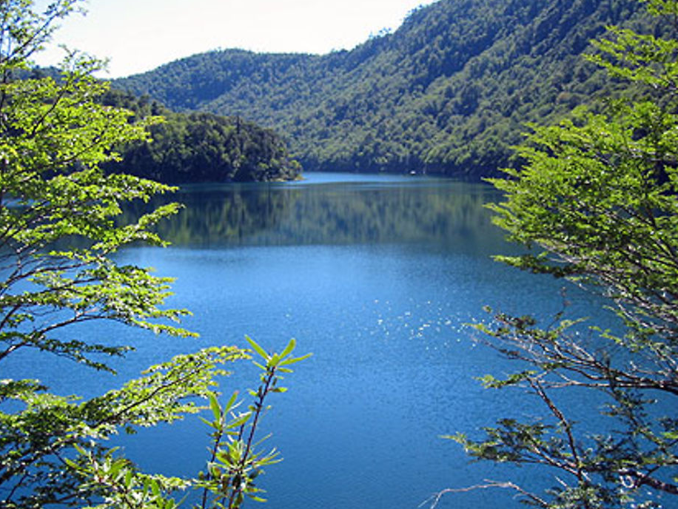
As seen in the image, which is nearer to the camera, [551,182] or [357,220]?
[551,182]

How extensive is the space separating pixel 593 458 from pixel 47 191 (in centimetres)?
660

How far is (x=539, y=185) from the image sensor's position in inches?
285

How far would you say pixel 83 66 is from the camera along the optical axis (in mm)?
7154

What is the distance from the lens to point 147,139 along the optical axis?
290 inches

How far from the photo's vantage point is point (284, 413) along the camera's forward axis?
15.9 m

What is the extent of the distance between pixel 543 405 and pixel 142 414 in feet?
39.5

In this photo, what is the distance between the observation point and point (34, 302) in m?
6.37

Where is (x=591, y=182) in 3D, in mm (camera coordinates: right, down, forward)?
(2764, -788, 6791)

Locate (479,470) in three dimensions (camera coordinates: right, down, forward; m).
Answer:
(2.95, 4.56, 13.04)

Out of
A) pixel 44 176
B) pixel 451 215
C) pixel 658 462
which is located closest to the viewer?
pixel 658 462

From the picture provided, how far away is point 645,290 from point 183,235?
4230 centimetres

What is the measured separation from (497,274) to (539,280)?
83.5 inches

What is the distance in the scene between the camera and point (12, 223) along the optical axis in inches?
271

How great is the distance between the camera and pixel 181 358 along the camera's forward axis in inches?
278

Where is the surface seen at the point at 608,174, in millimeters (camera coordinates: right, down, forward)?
(2927, -862, 6734)

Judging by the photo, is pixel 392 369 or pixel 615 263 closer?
pixel 615 263

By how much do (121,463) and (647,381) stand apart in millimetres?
5823

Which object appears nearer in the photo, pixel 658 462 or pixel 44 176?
pixel 658 462

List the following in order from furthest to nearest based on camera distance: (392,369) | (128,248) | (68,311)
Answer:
(128,248) > (68,311) > (392,369)

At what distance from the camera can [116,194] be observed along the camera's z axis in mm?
6798

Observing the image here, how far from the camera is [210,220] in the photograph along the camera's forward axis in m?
54.5

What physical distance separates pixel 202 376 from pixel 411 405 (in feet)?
33.8
